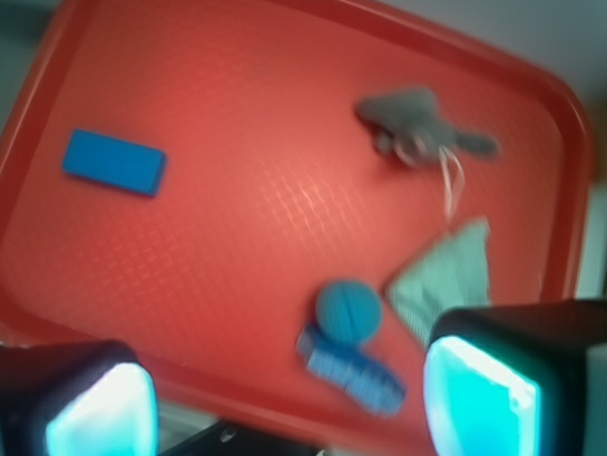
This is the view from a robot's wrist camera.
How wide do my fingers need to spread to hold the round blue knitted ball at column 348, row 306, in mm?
approx. 38 millimetres
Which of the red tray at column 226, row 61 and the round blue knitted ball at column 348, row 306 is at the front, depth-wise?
the round blue knitted ball
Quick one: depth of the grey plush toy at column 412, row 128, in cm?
approx. 22.9 centimetres
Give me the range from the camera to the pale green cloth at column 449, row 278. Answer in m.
approx. 0.238 metres
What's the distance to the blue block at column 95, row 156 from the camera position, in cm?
approx. 22.7 centimetres
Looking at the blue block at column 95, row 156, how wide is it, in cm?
approx. 3.0 centimetres
